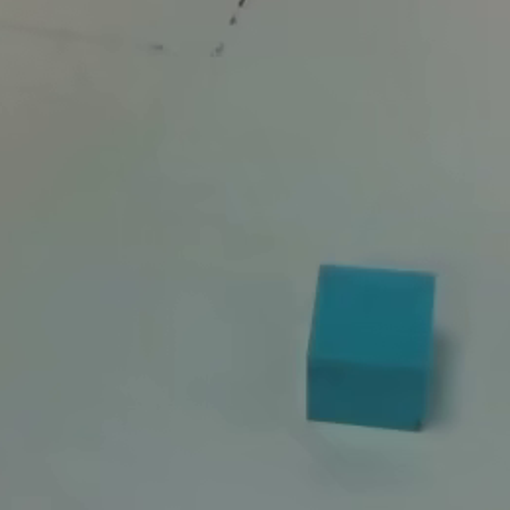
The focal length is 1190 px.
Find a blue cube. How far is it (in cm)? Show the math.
Location: (371, 344)
Edge pixels: (365, 424), (378, 270)
Size in pixels = √((378 - 365)² + (424 - 270)²) = 155 px
True size ≈ 5.4 cm
Distance = focal length × true size / size in pixels = 1190 × 5.4 / 155 = 41.5 cm
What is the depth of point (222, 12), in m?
0.573
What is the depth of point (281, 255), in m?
0.472
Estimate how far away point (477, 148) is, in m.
0.507
